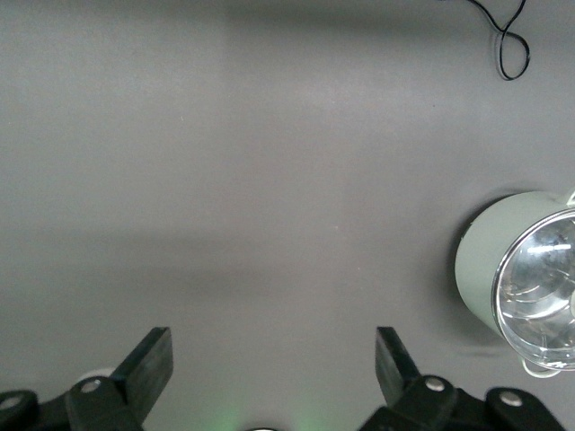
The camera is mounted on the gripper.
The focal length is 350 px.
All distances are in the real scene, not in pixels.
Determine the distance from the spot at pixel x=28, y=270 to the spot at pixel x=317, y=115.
I'd say 0.568 meters.
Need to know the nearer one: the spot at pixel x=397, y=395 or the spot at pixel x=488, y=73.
Looks like the spot at pixel x=397, y=395.
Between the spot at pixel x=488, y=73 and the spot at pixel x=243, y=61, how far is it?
Roughly 0.387 meters.
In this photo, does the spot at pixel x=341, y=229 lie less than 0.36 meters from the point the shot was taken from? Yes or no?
no
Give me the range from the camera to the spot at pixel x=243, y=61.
0.538 meters.
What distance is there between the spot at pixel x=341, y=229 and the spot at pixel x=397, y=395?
Roughly 0.486 meters in a straight line.
